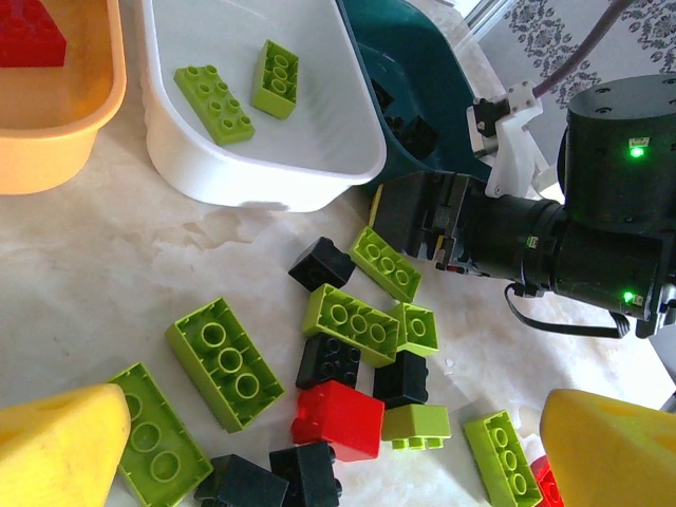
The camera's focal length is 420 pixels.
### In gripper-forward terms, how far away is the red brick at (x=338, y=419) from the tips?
3.7 inches.

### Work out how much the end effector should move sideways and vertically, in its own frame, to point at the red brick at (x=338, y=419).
0.1 inches right, 4.1 inches down.

